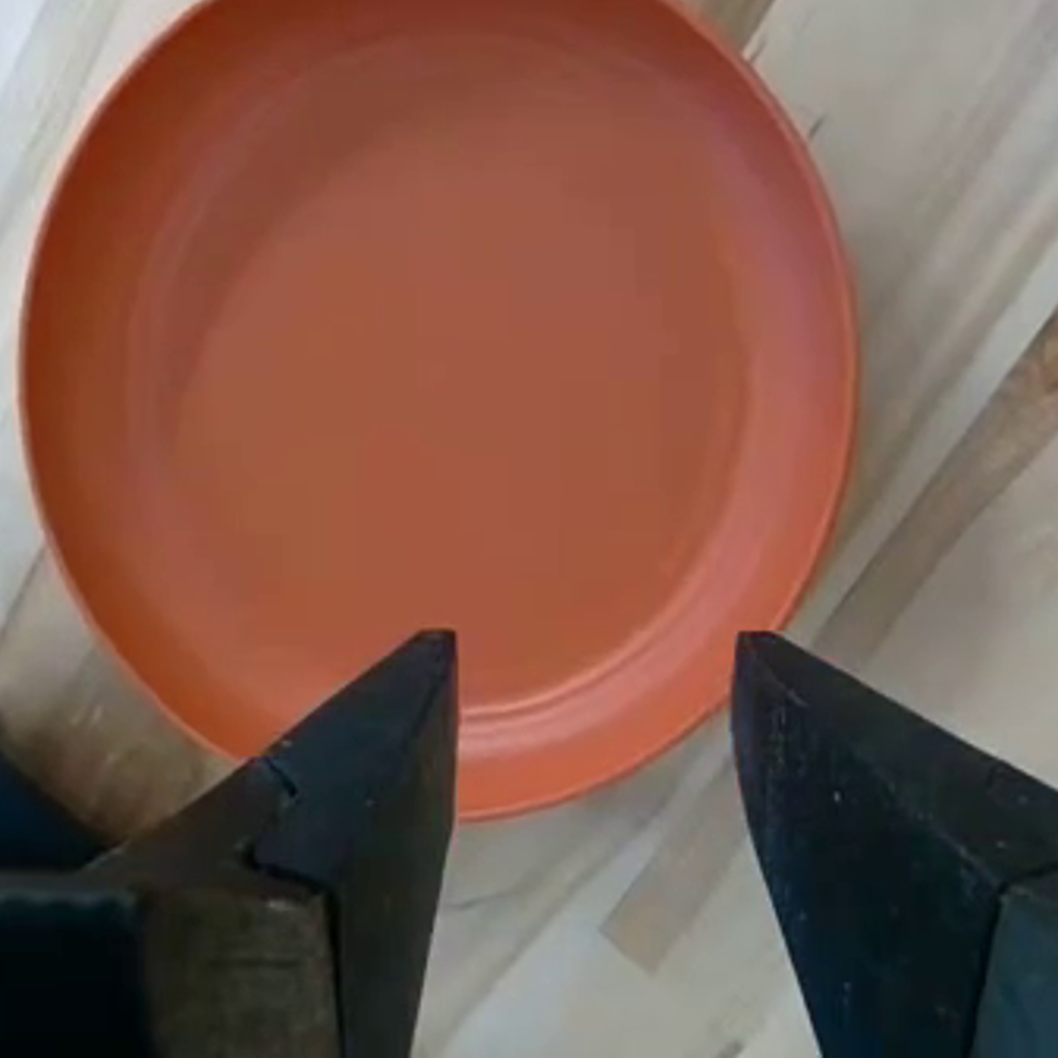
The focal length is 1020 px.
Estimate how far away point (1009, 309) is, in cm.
21.9
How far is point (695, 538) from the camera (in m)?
0.23
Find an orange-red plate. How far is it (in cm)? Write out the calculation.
Location: (441, 337)
Opposite edges: (40, 252), (843, 469)
Size in pixels = sqrt((843 - 40)^2 + (469 - 252)^2) = 832 px
Real size: about 19.6 cm
Distance = focal length * real size / size in pixels = 1020 * 19.6 / 832 = 24.0 cm
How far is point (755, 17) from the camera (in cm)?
22.9
